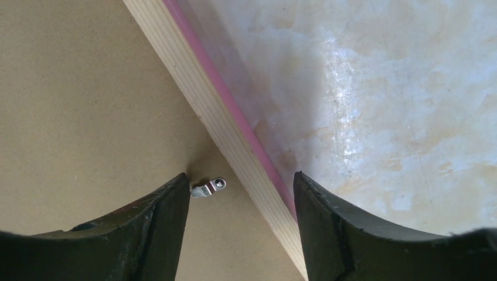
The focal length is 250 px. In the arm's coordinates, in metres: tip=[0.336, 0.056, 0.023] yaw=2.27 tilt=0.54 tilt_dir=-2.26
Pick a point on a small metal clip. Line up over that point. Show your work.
Small metal clip: at (204, 190)
Where the gripper would land: (241, 177)
Error right in the picture ≈ -0.025 m
Error up in the picture ≈ -0.013 m
Picture right, in the arm's axes = (cos(yaw), sin(yaw)) = (cos(2.27), sin(2.27)) = (-0.644, 0.765)
Picture up, in the arm's axes = (-sin(yaw), cos(yaw)) = (-0.765, -0.644)
Move = error right × picture right + error up × picture up = -0.025 × (-0.644, 0.765) + (-0.013) × (-0.765, -0.644) = (0.026, -0.011) m
Target = tip + move = (0.336, 0.056) + (0.026, -0.011) = (0.362, 0.045) m
Length of the move = √(0.026² + (-0.011)²) = 0.028 m
Lined up before moving (within 0.02 m)? 0.028 ≥ 0.02, so no
